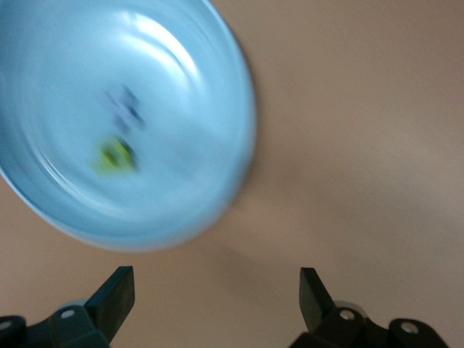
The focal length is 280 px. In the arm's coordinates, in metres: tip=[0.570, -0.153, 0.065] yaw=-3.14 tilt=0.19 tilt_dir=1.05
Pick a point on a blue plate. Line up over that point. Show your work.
Blue plate: pixel (217, 87)
Spot straight below the gripper: (229, 232)
Gap right in the image ≈ -0.005 m
Gap up in the image ≈ 0.113 m
Image right, in the arm's axes = (cos(yaw), sin(yaw)) = (cos(-3.14), sin(-3.14)) = (-1.000, -0.002)
Image up, in the arm's axes = (-sin(yaw), cos(yaw)) = (0.002, -1.000)
Move = gap right · image right + gap up · image up = -0.005 · (-1.000, -0.002) + 0.113 · (0.002, -1.000) = (0.005, -0.113) m
Target = tip + move = (0.570, -0.153) + (0.005, -0.113) = (0.575, -0.266) m
Length of the move = √(0.005² + (-0.113)²) = 0.113 m
Already lined up (within 0.02 m)? 0.113 ≥ 0.02, so no
